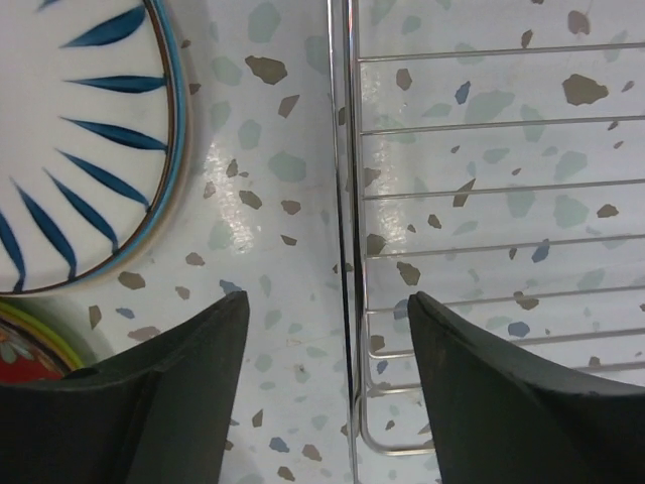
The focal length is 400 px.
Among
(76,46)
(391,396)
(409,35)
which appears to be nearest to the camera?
(76,46)

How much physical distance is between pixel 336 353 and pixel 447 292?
84mm

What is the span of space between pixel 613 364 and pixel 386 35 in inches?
10.62

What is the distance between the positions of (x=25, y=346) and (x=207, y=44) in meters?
0.20

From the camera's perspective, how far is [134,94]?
16.9cm

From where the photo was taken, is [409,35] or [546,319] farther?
[546,319]

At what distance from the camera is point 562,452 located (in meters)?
0.06

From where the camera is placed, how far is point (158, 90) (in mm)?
166

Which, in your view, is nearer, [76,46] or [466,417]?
[466,417]

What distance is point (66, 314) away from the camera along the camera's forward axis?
247 millimetres

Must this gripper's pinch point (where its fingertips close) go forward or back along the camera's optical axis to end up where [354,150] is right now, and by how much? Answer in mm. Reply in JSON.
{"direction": "forward", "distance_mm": 64}

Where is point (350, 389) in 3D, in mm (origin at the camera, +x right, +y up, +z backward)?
(14, -100, -280)

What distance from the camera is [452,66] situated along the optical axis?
0.649 ft

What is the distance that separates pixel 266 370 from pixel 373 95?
0.19 meters

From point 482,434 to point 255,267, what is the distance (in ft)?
0.59

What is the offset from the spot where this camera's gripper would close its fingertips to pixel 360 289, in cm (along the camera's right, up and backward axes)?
(2.0, -0.8, -9.8)

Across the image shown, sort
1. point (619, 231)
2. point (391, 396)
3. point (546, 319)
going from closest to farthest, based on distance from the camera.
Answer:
point (619, 231), point (546, 319), point (391, 396)

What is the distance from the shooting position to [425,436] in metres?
0.30

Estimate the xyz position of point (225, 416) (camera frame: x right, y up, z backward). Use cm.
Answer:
(-3.1, -5.0, -11.8)

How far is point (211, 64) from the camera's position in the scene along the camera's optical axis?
0.19m

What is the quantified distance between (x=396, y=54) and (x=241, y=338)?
15.3 cm

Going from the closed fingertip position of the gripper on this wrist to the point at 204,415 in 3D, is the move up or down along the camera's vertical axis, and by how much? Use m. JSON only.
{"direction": "down", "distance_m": 0.024}

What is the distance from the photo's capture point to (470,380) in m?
0.08

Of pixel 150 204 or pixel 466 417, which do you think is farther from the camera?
pixel 150 204

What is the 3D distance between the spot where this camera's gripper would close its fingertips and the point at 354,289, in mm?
99

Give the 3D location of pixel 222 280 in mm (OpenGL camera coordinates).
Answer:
(-66, -20, -242)

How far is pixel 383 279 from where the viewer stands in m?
0.24
